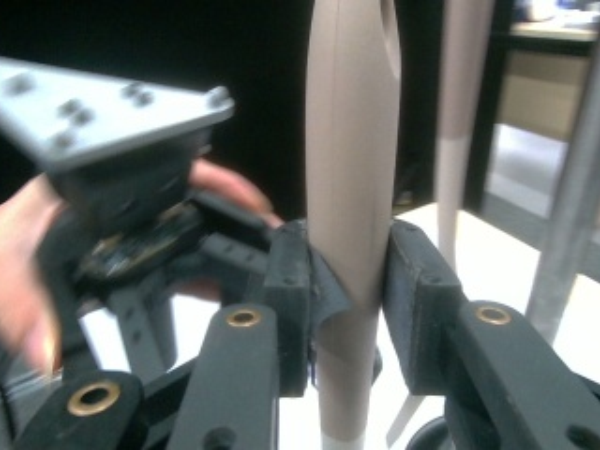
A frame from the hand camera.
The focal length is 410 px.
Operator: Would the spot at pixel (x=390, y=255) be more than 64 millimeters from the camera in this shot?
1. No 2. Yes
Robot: 2. Yes
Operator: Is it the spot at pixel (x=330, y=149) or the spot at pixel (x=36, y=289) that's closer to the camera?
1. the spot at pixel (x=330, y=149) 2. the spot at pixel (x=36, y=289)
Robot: 1. the spot at pixel (x=330, y=149)
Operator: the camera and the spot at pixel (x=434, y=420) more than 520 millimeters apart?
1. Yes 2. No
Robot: 2. No
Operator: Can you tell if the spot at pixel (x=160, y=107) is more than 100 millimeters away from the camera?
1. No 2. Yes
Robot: 2. Yes
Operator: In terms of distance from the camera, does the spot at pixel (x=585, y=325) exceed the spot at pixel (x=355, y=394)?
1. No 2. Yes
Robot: 2. Yes
